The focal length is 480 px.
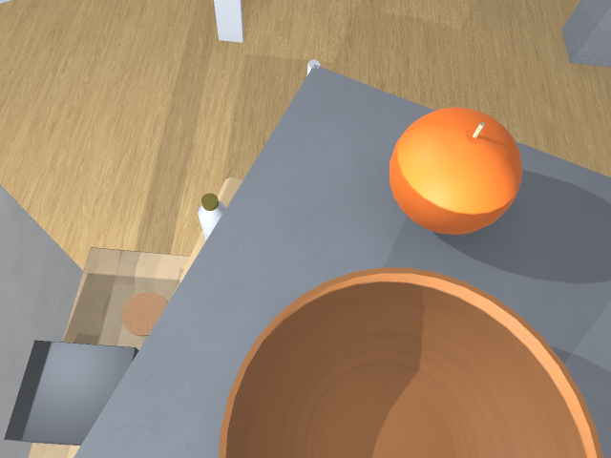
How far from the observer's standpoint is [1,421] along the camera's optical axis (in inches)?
33.79

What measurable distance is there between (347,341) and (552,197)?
181mm

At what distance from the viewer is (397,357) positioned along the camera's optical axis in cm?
26.7

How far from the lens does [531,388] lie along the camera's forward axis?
9.44 inches

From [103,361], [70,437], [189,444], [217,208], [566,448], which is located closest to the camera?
[566,448]

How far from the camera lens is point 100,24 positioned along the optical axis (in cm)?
251.9

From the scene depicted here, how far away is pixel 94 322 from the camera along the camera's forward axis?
91.2 cm

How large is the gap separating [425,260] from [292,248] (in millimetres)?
84

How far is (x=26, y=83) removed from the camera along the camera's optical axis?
231.6 centimetres

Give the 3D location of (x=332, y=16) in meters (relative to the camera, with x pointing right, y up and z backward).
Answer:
(0.150, 1.170, -2.653)

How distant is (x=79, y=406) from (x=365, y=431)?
25.73 inches

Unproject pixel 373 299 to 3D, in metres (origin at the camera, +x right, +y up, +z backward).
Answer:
(0.036, -0.037, -0.254)

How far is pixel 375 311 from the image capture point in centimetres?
25.9

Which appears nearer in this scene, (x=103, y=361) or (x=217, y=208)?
(x=103, y=361)

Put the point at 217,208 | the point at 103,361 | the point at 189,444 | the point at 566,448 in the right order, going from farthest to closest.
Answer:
the point at 217,208, the point at 103,361, the point at 189,444, the point at 566,448

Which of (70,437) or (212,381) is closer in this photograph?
(212,381)

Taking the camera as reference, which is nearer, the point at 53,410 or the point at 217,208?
the point at 53,410

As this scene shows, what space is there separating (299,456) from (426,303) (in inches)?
3.99

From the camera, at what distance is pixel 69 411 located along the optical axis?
2.455 feet

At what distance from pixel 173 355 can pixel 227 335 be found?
0.031 meters

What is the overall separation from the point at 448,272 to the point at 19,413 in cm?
73.7

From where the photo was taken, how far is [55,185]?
208.0cm

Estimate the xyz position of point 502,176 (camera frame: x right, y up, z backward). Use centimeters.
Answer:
(10.6, 2.8, -25.8)
